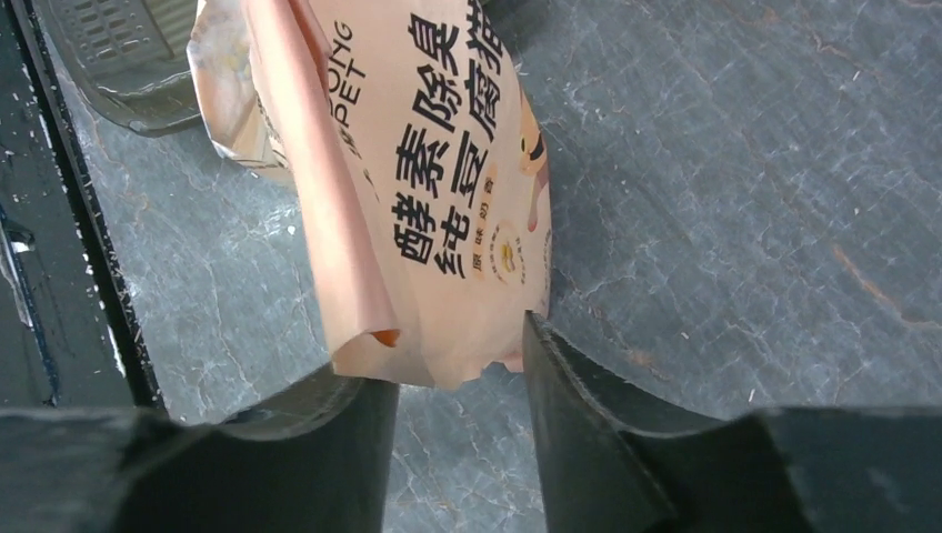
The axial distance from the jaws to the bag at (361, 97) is 26 mm.
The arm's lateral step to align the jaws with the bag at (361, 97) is 24 mm to the left.
